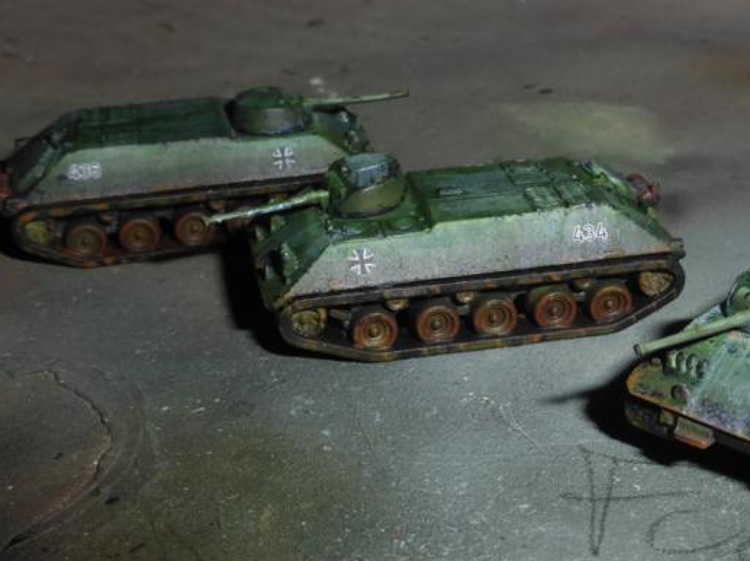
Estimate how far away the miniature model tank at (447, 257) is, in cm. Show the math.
Edges: (258, 292), (681, 239)
Real span ≈ 6.5 cm
Apparent span = √((681 - 258)² + (292 - 239)²) = 426 px
Focal length ≈ 1310 px
Depth = focal length × real span / apparent span = 1310 × 6.5 / 426 = 20.0 cm
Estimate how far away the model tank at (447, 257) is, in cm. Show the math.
Edges: (258, 292), (681, 239)
Real span ≈ 6.5 cm
Apparent span = √((681 - 258)² + (292 - 239)²) = 426 px
Depth = focal length × real span / apparent span = 1310 × 6.5 / 426 = 20.0 cm
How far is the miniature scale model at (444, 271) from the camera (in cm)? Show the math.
Edges: (254, 281), (671, 231)
Real span ≈ 6.4 cm
Apparent span = √((671 - 254)² + (281 - 231)²) = 420 px
Depth = focal length × real span / apparent span = 1310 × 6.4 / 420 = 20.0 cm
